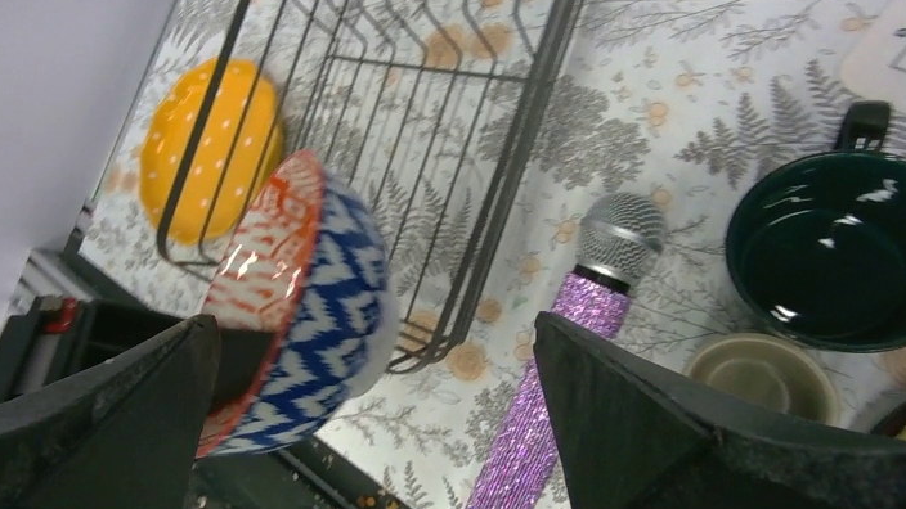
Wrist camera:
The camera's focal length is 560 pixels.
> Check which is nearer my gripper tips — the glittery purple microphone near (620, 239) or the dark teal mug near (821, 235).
glittery purple microphone
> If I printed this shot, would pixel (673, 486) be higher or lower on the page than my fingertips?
lower
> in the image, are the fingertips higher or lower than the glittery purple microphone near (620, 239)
lower
